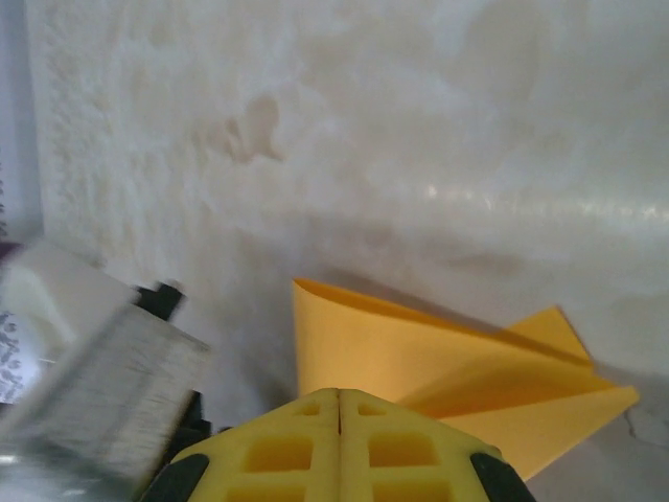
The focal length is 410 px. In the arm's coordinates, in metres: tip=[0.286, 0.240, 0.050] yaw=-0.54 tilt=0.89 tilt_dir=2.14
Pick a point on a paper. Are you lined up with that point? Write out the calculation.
Paper: pixel (418, 356)
Where the gripper would land if it went straight down: (419, 374)
Error right in the image ≈ -0.001 m
Error up in the image ≈ 0.005 m
Image right, in the arm's axes = (cos(yaw), sin(yaw)) = (cos(-0.54), sin(-0.54)) = (0.858, -0.514)
Image up, in the arm's axes = (-sin(yaw), cos(yaw)) = (0.514, 0.858)
Move = error right × image right + error up × image up = -0.001 × (0.858, -0.514) + 0.005 × (0.514, 0.858) = (0.002, 0.005) m
New position = tip + move = (0.286, 0.240) + (0.002, 0.005) = (0.288, 0.245) m
Length of the move = √(0.002² + 0.005²) = 0.005 m
Lined up (within 0.02 m)? 0.005 < 0.02, so yes
